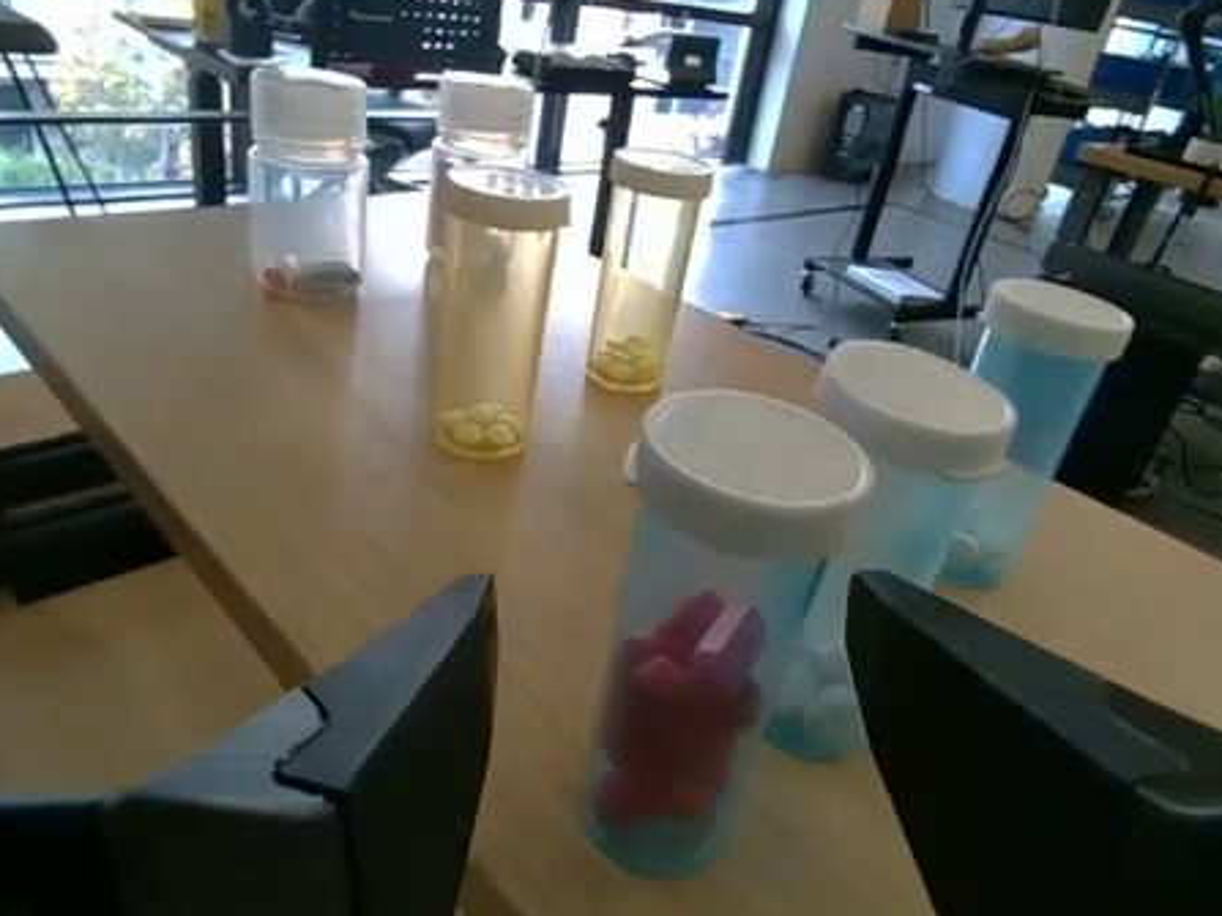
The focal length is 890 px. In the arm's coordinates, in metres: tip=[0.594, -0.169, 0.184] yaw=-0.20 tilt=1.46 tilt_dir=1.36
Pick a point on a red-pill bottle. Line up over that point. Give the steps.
Red-pill bottle: pixel (709, 632)
Spot straight below the gripper: (687, 603)
Error right in the picture ~ 0.000 m
Error up in the picture ~ -0.011 m
Picture right, in the arm's axes = (cos(yaw), sin(yaw)) = (cos(-0.20), sin(-0.20)) = (0.980, -0.199)
Picture up, in the arm's axes = (-sin(yaw), cos(yaw)) = (0.199, 0.980)
Move = error right * picture right + error up * picture up = 0.000 * (0.980, -0.199) + (-0.011) * (0.199, 0.980) = (-0.002, -0.011) m
New position = tip + move = (0.594, -0.169) + (-0.002, -0.011) = (0.592, -0.180) m
Length of the move = sqrt((-0.002)**2 + (-0.011)**2) = 0.011 m
Lined up before moving (within 0.02 m)? 0.011 < 0.02, so yes
